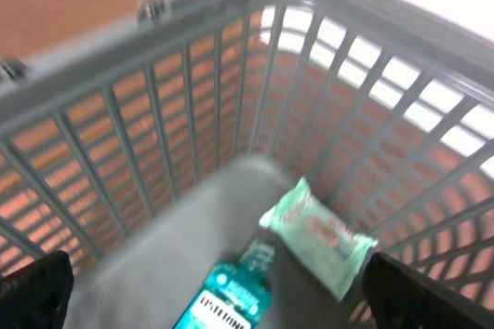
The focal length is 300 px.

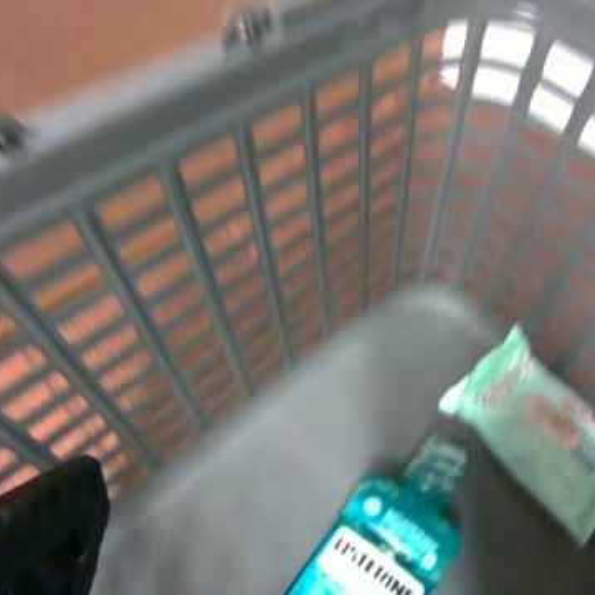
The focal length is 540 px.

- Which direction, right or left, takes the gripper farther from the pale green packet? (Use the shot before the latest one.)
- Left.
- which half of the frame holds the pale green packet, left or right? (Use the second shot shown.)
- Right.
